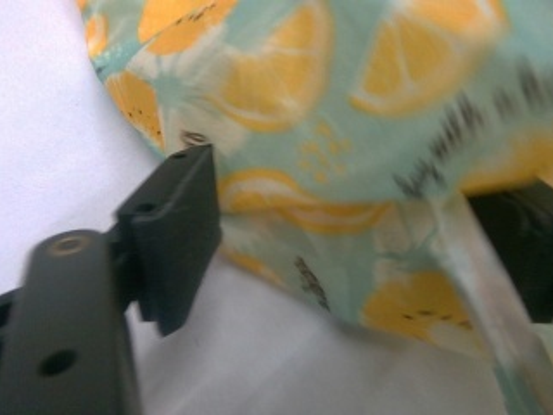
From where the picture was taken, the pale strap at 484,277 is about 7.2 centimeters away.
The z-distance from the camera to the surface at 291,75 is 8.5 centimeters.
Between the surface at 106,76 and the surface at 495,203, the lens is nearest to the surface at 495,203.
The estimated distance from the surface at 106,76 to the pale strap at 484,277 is 11.9 centimeters.
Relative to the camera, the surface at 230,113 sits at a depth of 9.5 centimeters.
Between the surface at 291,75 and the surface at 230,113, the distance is 1.9 centimeters.
